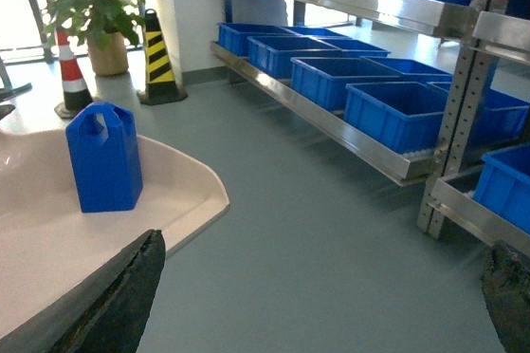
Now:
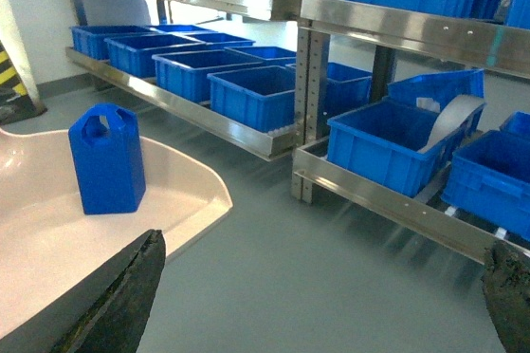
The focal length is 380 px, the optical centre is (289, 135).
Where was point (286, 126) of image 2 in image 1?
[423, 150]
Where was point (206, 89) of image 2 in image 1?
[341, 99]
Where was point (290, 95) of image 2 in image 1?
[434, 118]
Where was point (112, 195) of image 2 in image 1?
moved
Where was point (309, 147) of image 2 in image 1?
[451, 180]
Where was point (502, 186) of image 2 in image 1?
out of view
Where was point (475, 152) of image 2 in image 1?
out of view
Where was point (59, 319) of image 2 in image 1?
on the gripper
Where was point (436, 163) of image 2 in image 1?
out of view
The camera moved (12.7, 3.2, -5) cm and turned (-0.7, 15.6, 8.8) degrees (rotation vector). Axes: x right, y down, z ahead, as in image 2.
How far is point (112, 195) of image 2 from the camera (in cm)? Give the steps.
Match in image 1: it moved, so can't triangulate
Depth ≈ 31.4 cm
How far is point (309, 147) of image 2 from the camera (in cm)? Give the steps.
Match in image 1: (451, 180)
Lens distortion: small
Without the rotation = (451, 180) rotated by (0.7, -15.6, -8.8) degrees = (343, 156)
Shift in x = 343 − 309 = 34 px
Pixels from centre = 343 − 289 = 54 px
Depth = (focal length × move right − pixels from centre × move ahead) ÷ shift = (380 × 12.7 − 54 × (-5)) ÷ 34 = (4826 − (-270)) ÷ 34 = 5096 ÷ 34 = 149.9 cm
